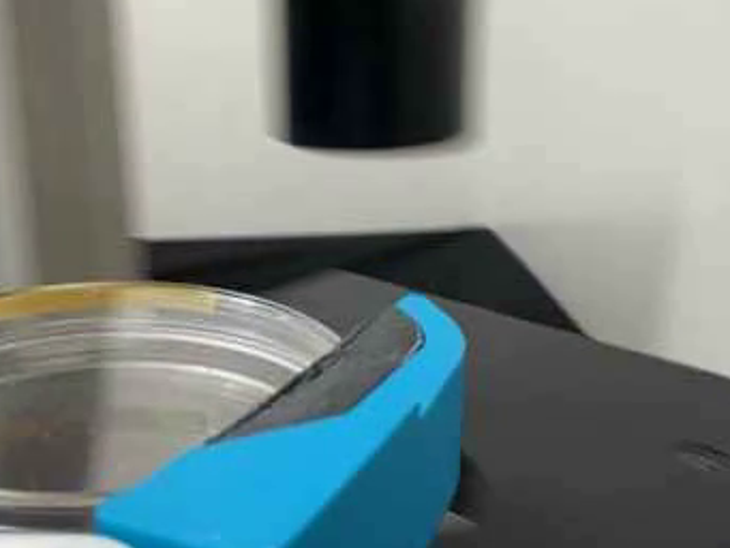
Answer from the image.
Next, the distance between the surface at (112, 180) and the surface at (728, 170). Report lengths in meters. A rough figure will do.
0.42 m.
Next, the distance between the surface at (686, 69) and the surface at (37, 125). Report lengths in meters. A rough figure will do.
0.46 m.
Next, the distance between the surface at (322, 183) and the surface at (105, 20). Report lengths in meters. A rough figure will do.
0.60 m.
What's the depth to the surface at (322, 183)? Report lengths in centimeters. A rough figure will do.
90 cm.
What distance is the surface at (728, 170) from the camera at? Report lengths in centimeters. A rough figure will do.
60 cm.
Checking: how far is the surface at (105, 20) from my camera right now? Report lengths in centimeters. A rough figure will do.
30 cm.
